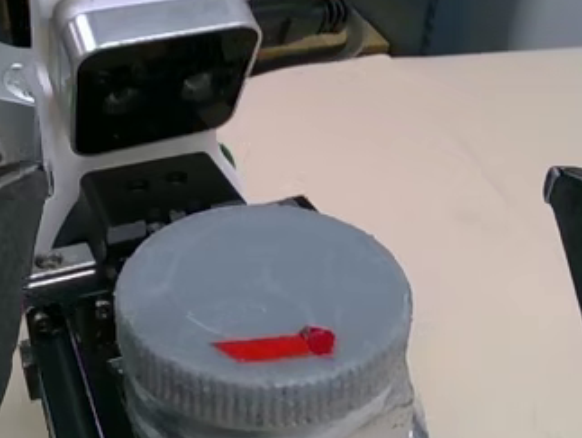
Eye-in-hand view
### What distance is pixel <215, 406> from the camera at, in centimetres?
Estimated at 8.7 centimetres.

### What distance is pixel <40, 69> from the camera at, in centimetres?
Estimated at 16.1 centimetres.

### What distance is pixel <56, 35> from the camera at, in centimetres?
Estimated at 13.5 centimetres.

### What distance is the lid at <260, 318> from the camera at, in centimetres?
Estimated at 9.5 centimetres.

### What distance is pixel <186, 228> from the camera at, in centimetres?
Estimated at 11.5 centimetres.

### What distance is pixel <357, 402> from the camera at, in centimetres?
Estimated at 9.3 centimetres.

